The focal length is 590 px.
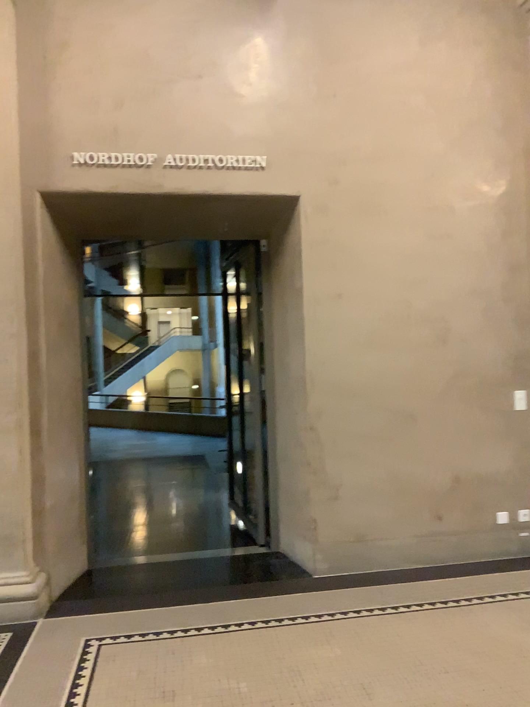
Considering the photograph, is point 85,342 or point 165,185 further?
point 85,342

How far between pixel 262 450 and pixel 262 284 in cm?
134

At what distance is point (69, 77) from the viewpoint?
3955mm

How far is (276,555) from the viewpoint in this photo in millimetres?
4605

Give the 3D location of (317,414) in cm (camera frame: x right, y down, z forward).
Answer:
(38, 48, 416)

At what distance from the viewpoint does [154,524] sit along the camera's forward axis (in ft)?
15.6

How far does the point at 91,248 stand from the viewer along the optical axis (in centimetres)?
460

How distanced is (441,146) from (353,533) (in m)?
2.90

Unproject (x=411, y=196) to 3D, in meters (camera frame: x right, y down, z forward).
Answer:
(1.08, -1.10, 4.32)

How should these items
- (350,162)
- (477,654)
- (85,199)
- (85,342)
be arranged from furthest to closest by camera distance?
(85,342) > (350,162) > (85,199) > (477,654)

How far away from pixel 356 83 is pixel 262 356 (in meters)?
2.14

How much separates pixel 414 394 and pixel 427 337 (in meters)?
0.44

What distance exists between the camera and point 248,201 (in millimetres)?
4148

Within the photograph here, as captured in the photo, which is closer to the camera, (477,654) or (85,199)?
(477,654)

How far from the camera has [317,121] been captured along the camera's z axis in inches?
166

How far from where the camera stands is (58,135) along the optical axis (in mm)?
3936

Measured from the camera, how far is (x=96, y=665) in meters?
3.00

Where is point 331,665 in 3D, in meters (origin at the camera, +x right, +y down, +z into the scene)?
(0.34, 1.60, 2.94)

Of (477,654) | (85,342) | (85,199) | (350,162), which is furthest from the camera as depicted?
(85,342)

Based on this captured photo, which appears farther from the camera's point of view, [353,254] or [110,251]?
[110,251]

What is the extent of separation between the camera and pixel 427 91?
4332 millimetres

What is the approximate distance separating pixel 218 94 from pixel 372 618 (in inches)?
140

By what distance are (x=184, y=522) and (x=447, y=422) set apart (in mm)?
2239
